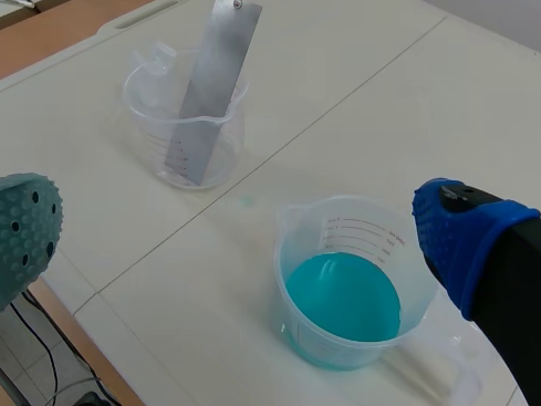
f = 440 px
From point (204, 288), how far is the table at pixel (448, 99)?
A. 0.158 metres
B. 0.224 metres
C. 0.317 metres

C. 0.317 metres

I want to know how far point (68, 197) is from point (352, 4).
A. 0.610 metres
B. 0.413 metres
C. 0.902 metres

B. 0.413 metres

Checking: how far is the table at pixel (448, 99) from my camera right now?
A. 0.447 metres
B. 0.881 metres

A. 0.447 metres

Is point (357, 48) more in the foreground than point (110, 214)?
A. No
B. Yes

A. No

